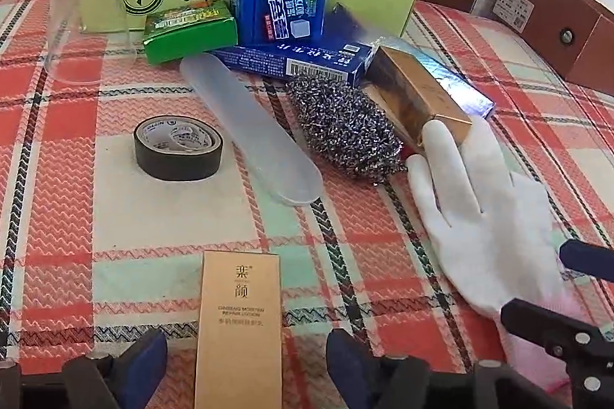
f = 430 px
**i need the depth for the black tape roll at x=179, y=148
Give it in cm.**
Roughly 20.6 centimeters.

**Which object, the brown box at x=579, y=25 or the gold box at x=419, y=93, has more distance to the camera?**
The brown box.

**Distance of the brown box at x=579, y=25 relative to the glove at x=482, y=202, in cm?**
approx 40.0 centimeters

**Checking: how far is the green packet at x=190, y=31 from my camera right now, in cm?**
That's 24.8 centimeters.

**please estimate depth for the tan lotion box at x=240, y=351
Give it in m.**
The camera is 0.134 meters from the tan lotion box at x=240, y=351.

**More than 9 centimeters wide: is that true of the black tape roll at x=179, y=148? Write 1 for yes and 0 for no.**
0

